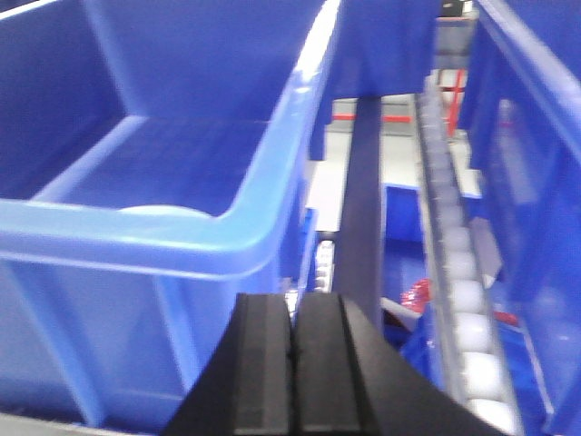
what depth is the blue crate near column 153, row 228 at
(Unit: millimetres) A rough figure will do. 156
what depth is the spot at pixel column 261, row 348 at
(Unit: millimetres) A rough figure will do. 88
what depth is the spot at pixel column 339, row 282 at
(Unit: millimetres) A rough figure will do. 323
what depth is the spot at pixel column 428, row 63 at
(Unit: millimetres) A rough figure will do. 584
